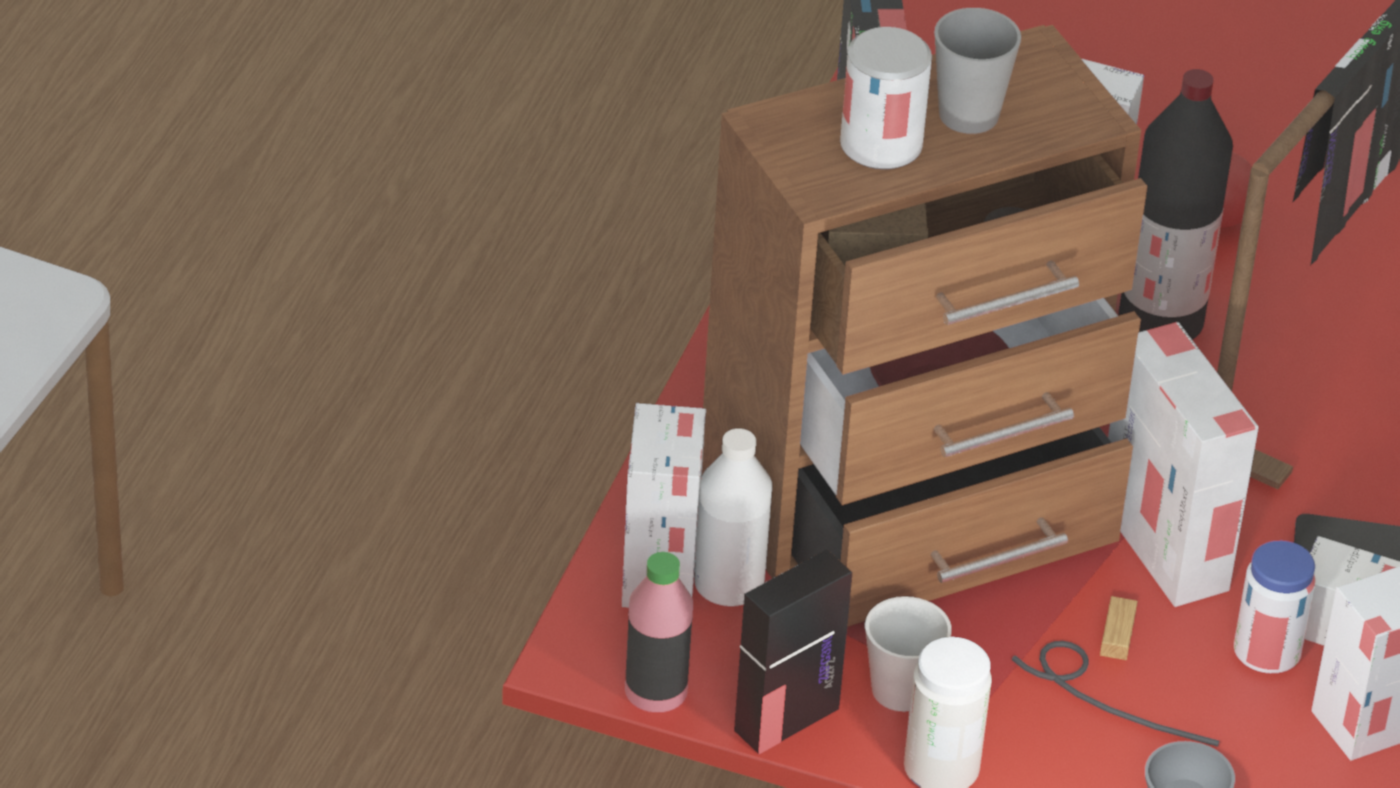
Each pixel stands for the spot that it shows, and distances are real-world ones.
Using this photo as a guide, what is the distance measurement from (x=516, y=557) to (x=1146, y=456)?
1296mm

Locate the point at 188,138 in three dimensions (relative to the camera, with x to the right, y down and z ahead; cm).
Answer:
(-67.1, -33.5, 593.1)

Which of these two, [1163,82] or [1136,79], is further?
[1163,82]

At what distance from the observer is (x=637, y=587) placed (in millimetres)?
4104

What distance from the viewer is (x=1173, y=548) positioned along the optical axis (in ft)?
13.991

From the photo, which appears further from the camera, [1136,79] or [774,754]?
[1136,79]

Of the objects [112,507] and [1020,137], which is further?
[112,507]

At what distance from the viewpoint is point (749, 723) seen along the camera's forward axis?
412.1 cm

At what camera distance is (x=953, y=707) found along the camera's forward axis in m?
4.023

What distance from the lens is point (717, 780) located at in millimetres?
5139

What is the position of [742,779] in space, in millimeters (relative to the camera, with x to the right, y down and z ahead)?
(48, 438, 5142)

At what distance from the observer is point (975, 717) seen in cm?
404.3

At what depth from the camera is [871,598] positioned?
422.2 centimetres

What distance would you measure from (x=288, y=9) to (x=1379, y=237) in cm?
194.4

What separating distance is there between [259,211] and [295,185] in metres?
0.069

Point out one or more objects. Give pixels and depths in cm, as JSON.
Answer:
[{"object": "bottle", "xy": [659, 637], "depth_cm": 409.9}]

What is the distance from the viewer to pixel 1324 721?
4.187 meters

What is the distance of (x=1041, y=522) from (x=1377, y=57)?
0.564 m
